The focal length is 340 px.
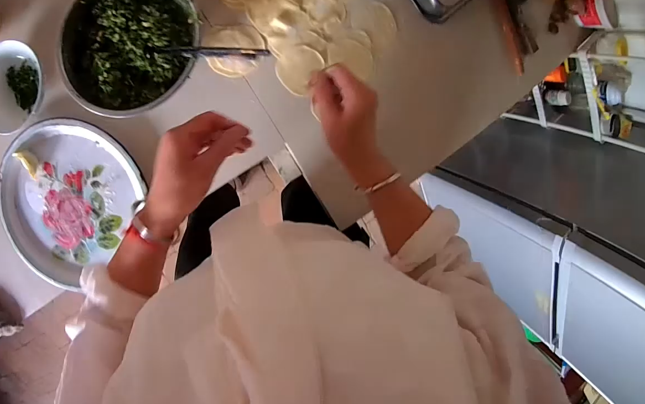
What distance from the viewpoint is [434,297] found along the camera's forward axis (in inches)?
9.38

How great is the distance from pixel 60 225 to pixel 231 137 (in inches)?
15.98

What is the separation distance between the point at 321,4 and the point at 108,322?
54.1 cm

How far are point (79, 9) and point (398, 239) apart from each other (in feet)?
1.85

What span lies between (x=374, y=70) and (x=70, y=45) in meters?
0.49

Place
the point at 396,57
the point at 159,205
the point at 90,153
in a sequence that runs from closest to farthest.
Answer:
the point at 159,205 < the point at 90,153 < the point at 396,57

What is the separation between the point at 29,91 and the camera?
1.215ft

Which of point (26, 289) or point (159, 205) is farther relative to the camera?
point (26, 289)

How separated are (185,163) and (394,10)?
1.487 feet

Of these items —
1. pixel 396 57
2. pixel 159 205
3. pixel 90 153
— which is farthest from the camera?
pixel 396 57

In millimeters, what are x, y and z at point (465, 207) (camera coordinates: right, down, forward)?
(452, 22, 1003)

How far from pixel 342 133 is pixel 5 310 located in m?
0.77

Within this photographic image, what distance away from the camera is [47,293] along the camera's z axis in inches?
19.48

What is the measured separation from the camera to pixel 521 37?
0.59m

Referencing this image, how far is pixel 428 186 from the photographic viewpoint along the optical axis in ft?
4.04

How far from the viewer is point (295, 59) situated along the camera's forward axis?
1.646 ft

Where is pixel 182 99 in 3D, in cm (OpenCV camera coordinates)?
(-21.7, -16.0, 48.4)

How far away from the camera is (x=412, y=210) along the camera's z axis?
0.41 meters

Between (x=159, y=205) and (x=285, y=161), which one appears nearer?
(x=159, y=205)

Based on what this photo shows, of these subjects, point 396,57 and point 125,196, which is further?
point 396,57

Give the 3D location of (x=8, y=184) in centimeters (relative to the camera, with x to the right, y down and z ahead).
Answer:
(-54.8, -2.0, 41.0)

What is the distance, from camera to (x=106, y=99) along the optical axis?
39.4 centimetres

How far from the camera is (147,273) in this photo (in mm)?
325
